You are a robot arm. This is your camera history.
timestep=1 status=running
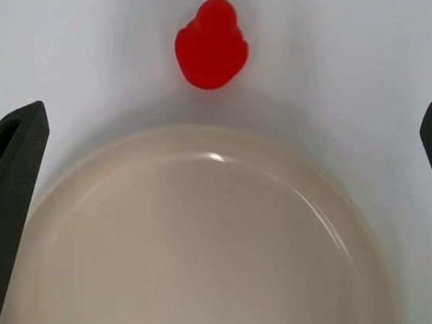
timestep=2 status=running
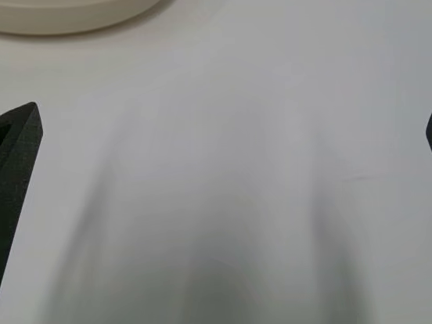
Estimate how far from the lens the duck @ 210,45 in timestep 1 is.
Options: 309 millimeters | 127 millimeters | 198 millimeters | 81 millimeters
309 millimeters
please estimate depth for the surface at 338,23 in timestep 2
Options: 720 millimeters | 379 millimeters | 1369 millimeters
379 millimeters
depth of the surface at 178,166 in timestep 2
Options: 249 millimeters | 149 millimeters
249 millimeters
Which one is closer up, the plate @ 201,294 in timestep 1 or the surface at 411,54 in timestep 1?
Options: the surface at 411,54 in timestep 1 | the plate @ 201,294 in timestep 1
the plate @ 201,294 in timestep 1
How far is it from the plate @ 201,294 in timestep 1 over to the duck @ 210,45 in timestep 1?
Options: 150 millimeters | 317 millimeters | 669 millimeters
150 millimeters
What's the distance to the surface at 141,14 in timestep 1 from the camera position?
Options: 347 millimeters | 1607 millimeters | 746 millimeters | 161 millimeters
347 millimeters
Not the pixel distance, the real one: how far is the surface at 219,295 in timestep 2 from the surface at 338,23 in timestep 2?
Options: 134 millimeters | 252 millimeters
252 millimeters
